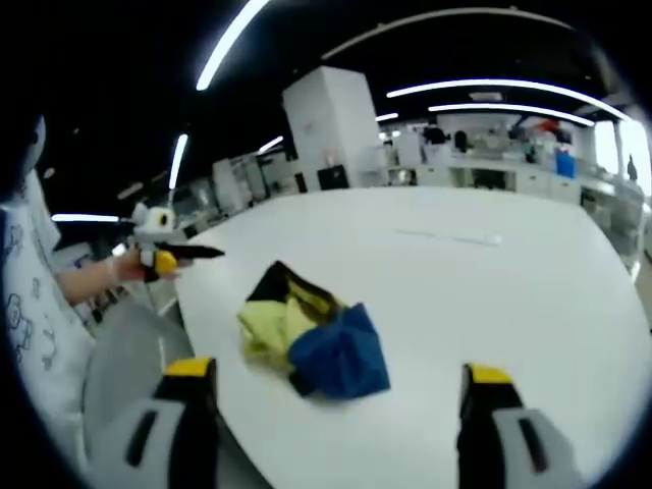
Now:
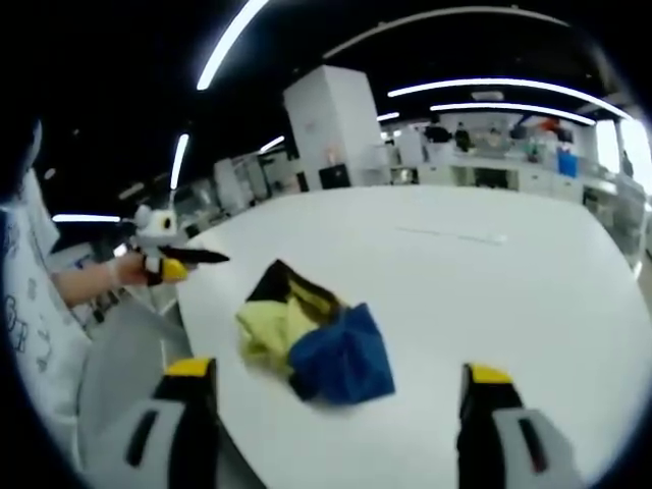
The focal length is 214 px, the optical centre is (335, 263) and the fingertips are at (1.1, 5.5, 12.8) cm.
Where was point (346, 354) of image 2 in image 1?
[343, 353]
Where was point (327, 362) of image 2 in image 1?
[325, 360]
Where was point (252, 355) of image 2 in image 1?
[253, 353]
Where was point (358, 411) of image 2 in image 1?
[354, 406]
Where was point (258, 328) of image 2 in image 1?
[258, 327]
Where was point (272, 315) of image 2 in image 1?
[272, 314]
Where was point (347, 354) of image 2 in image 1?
[344, 352]
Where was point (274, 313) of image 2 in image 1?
[274, 312]
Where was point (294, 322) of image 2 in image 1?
[294, 321]
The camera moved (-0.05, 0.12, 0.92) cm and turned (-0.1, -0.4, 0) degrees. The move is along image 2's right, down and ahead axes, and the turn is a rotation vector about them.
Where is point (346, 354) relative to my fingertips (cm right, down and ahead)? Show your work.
In image 1: (343, 353)
Lens distortion: small
Corrected for the turn = (343, 353) rotated by (0.1, 0.4, 0) degrees = (344, 353)
Disparity in x = 344 - 346 = -2 px, too small to triangulate
Depth ≈ 20.2 cm
Right of the camera ≈ 1.1 cm
Down from the camera ≈ 9.2 cm
Offset = (right, down, depth) - fingertips = (1.1, 9.2, 20.2) - (1.1, 5.5, 12.8) = (0.0, 3.7, 7.4) cm
Would closing now pinch that exact spot? no
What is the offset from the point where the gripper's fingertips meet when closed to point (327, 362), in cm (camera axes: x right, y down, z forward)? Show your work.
In image 1: (325, 360)
Lens distortion: small
Corrected for the turn = (325, 360) rotated by (0.1, 0.4, 0) degrees = (327, 360)
Disparity in y = 360 - 362 = -2 px, too small to triangulate
Depth ≈ 19.6 cm
Right of the camera ≈ -0.8 cm
Down from the camera ≈ 9.8 cm
Offset = (right, down, depth) - fingertips = (-0.8, 9.8, 19.6) - (1.1, 5.5, 12.8) = (-1.9, 4.3, 6.8) cm
Would closing now pinch that exact spot? no
